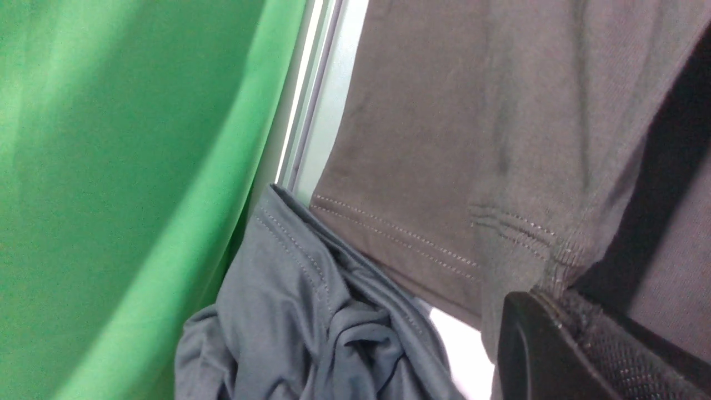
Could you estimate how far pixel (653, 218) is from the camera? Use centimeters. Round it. 20cm
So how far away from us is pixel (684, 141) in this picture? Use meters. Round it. 0.19m
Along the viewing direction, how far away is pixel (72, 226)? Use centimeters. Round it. 22cm
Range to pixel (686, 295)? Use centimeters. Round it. 19cm
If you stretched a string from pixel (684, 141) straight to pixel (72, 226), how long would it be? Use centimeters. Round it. 25cm
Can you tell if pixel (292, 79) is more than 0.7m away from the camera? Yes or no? no
